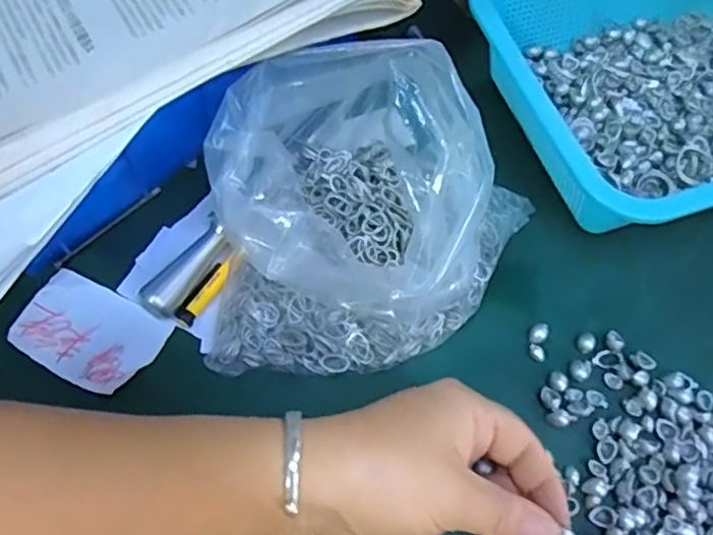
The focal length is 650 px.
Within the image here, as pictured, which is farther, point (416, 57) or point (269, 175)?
point (269, 175)

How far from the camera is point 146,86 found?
29.9cm

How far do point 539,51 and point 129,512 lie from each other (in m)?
0.377

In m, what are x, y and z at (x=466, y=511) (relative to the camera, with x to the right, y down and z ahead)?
(0.044, 0.098, 0.263)

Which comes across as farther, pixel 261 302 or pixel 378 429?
pixel 261 302

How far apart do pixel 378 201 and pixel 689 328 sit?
7.77 inches

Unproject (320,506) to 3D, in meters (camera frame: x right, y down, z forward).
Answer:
(-0.014, 0.093, 0.254)

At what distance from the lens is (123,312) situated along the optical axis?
358 millimetres

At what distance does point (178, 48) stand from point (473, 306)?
202mm

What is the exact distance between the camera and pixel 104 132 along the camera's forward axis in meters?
0.292

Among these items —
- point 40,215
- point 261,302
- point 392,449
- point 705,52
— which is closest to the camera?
point 392,449

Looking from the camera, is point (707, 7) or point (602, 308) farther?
point (707, 7)

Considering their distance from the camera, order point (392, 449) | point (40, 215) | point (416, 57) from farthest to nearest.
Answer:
1. point (416, 57)
2. point (40, 215)
3. point (392, 449)

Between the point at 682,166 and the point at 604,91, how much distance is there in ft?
0.231

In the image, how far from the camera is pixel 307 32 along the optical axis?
33.2 centimetres

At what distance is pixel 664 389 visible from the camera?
1.165 ft

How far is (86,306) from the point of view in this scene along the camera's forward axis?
0.360 meters

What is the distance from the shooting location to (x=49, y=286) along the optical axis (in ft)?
1.199

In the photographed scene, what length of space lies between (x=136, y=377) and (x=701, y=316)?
0.324 m

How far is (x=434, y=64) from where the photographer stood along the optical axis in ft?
1.036

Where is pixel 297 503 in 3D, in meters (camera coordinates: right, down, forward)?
(-0.023, 0.091, 0.252)

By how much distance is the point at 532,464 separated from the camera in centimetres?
28.2

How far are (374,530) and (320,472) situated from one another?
0.032 m
